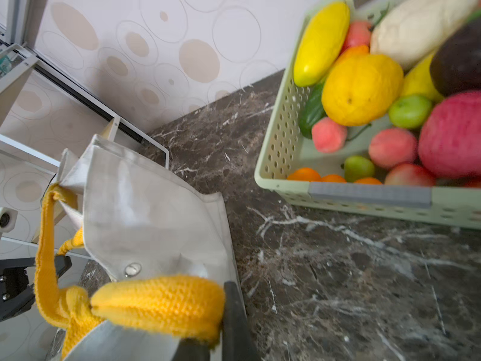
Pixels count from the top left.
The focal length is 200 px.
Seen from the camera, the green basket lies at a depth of 0.130 m.
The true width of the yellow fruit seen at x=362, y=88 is 0.067 m.
